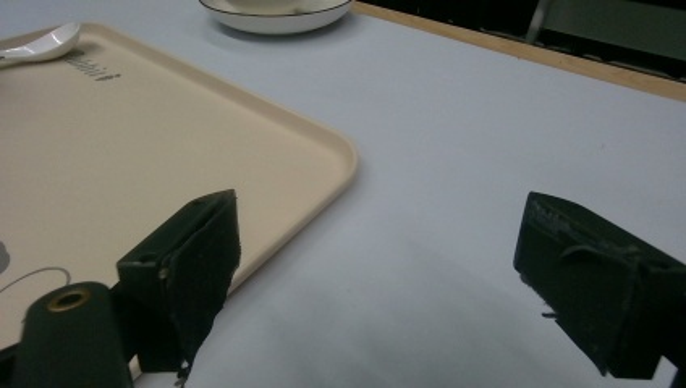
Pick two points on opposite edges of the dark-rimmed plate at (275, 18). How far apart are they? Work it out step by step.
True span ~ 13.4 cm
Edges: (212, 17), (340, 17)
Span in pixels = 340 - 212 = 128 px
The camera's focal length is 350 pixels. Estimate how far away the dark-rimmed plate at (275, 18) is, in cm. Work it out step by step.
Distance from the camera = focal length * true span / span in pixels = 350 * 13.4 / 128 = 36.6 cm
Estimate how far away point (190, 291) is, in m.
0.07
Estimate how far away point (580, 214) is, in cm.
8.0
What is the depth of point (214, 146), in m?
0.24
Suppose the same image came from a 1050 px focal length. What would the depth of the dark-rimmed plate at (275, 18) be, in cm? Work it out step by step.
Distance from the camera = focal length * true span / span in pixels = 1050 * 13.4 / 128 = 109.9 cm
